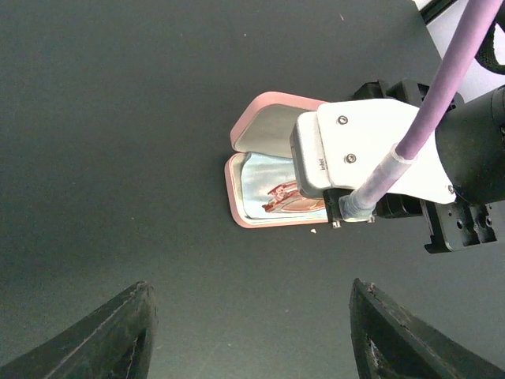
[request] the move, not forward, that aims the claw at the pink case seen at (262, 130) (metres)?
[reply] right 0.004, then up 0.003
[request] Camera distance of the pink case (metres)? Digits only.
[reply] 0.269
